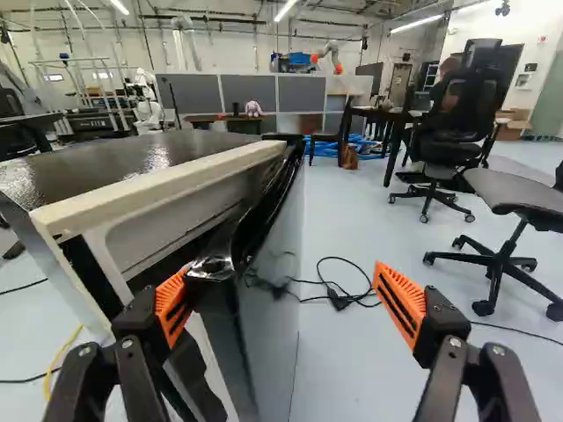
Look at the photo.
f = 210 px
Give me the depth of the surface at (346, 374). In metres, please. A rough figure will do. Return JSON. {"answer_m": 0.8}
Under 0.34m from the camera, the surface at (334, 367)? Return JSON. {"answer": false}
Given the surface at (351, 311) and the surface at (457, 207), return the one farther from the camera. Return JSON. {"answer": "surface at (457, 207)"}
Would you say the surface at (394, 28) is behind the surface at (309, 86), depth-wise, from the camera's view? Return JSON. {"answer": true}
Could you tell me how far apart the surface at (457, 207) and the surface at (394, 28) really are in metres? A rough figure will do. Return JSON. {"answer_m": 7.2}
How far from the camera would you say the surface at (231, 60) is in metres? A rough figure will do. Return JSON. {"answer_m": 6.1}
